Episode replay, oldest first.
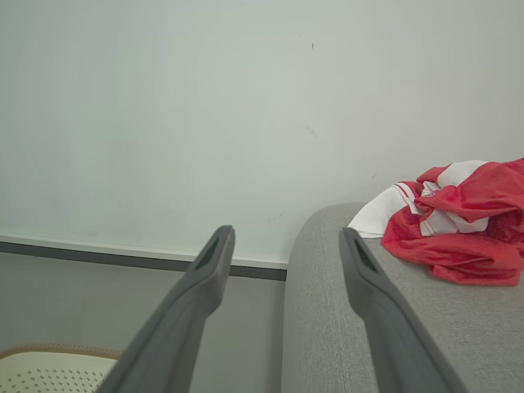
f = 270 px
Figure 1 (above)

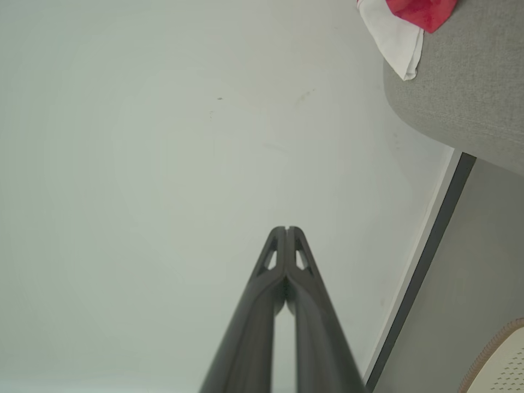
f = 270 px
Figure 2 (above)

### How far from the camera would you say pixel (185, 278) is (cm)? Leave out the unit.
73.9

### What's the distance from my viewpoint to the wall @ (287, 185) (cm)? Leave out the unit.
62.4

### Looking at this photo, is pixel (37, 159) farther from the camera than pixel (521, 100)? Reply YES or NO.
YES

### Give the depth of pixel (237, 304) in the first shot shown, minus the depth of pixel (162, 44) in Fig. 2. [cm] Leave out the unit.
16.1

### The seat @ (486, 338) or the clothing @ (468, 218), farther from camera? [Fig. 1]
clothing

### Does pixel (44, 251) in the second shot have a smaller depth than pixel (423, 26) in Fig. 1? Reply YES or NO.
NO

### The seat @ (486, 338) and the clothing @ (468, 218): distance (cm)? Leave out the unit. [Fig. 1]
11.9

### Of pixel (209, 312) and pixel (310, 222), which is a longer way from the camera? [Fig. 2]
pixel (209, 312)

